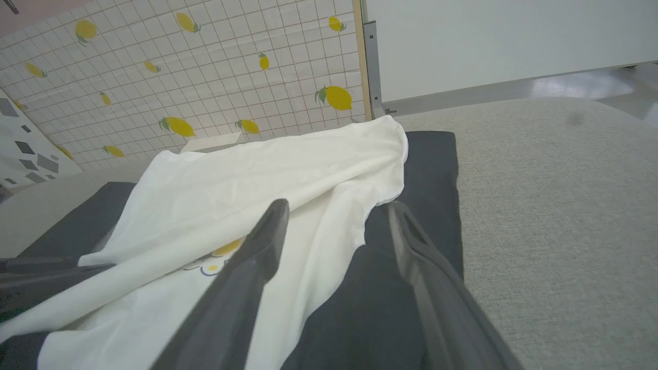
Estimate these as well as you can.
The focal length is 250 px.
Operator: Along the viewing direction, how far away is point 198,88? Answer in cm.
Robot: Approximately 79.1 centimetres.
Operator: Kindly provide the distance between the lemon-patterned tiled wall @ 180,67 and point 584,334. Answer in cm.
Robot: Approximately 95.4 centimetres.
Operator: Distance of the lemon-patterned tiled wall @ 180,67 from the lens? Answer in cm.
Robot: Approximately 74.8 centimetres.
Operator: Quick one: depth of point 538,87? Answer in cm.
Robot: Approximately 90.1 centimetres.
